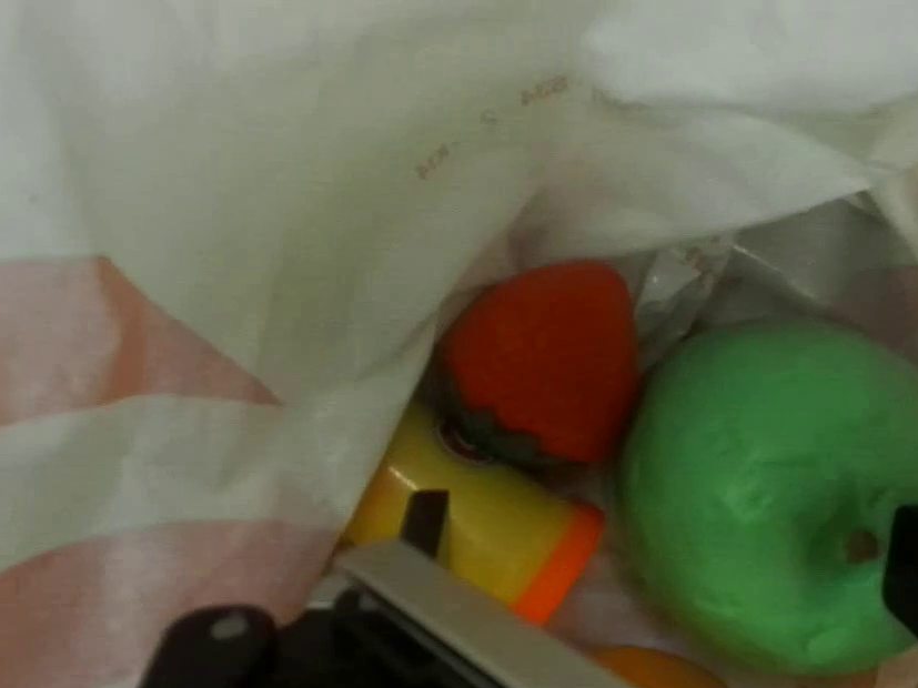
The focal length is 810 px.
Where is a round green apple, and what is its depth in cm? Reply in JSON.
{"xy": [779, 482], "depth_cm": 16.0}
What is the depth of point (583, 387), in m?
0.181
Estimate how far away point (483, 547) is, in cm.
17.0
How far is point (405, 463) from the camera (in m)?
0.178
